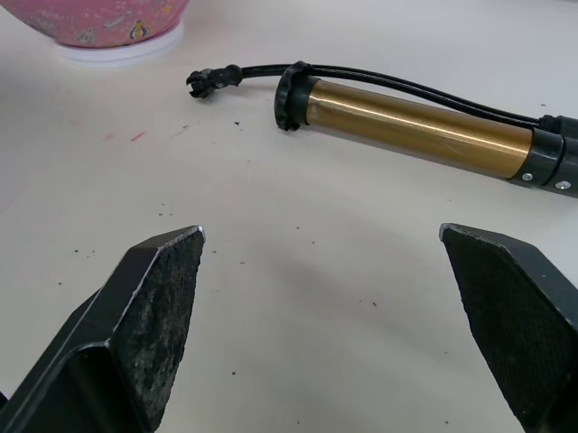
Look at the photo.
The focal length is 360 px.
Q: In terms of distance from the camera, by what margin does the black fitting near 206,80 exceed the spot at pixel 414,161, in millimetres?
A: Roughly 40 millimetres
Q: In terms of distance from the camera, by what margin does the spot at pixel 477,124 exceed the spot at pixel 454,254, in millimetres?
A: Roughly 123 millimetres
Q: In terms of distance from the camera, by what margin does the spot at pixel 45,22 exceed the spot at pixel 291,111, in millimetres?
A: Roughly 52 millimetres
Q: Less than 100 millimetres between the lens and the spot at pixel 384,127?
A: No
Q: Compute the depth of the spot at pixel 312,152 in camera coordinates. Report lengths in millimetres.
A: Roughly 244 millimetres
